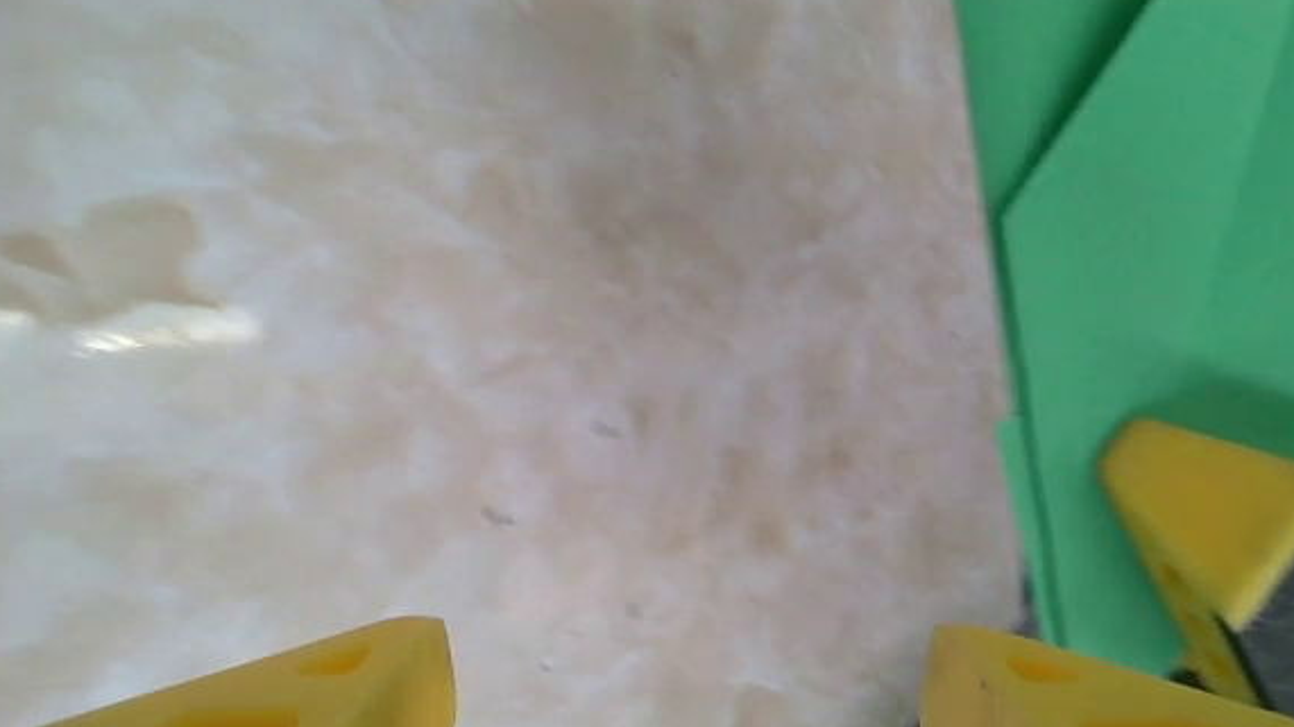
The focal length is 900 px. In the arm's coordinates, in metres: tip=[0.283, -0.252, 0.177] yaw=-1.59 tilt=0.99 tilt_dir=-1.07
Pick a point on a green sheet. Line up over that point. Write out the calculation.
Green sheet: at (1175, 35)
Going straight down, the gripper lands at: (95, 484)
Error right in the image: about 0.102 m
Error up in the image: about 0.087 m
Image right, in the arm's axes = (cos(yaw), sin(yaw)) = (cos(-1.59), sin(-1.59)) = (-0.019, -1.000)
Image up, in the arm's axes = (-sin(yaw), cos(yaw)) = (1.000, -0.019)
Move = error right * image right + error up * image up = 0.102 * (-0.019, -1.000) + 0.087 * (1.000, -0.019) = (0.085, -0.104) m
Goal = tip + move = (0.283, -0.252) + (0.085, -0.104) = (0.368, -0.356) m
Distance to move = sqrt(0.085^2 + (-0.104)^2) = 0.134 m
Lined up already (within 0.02 m)? 0.134 >= 0.02, so no
